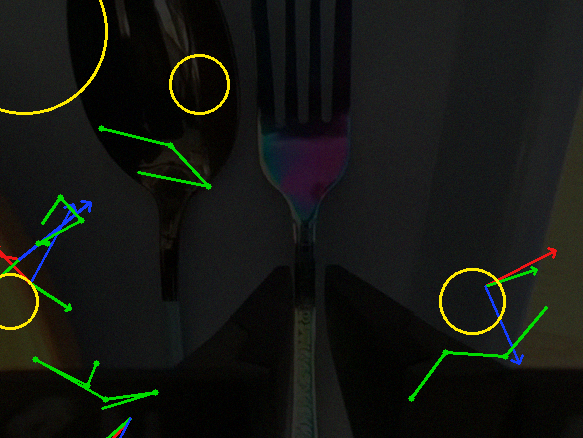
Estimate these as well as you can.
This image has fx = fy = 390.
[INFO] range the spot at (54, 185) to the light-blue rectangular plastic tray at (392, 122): 10 centimeters
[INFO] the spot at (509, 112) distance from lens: 11 centimeters
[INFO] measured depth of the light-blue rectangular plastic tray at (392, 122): 11 centimeters
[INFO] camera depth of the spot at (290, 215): 11 centimeters
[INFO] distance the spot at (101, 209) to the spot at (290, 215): 6 centimeters
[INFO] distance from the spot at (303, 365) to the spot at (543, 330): 8 centimeters
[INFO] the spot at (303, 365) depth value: 11 centimeters
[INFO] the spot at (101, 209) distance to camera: 12 centimeters
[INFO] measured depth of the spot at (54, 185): 12 centimeters
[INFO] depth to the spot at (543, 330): 12 centimeters
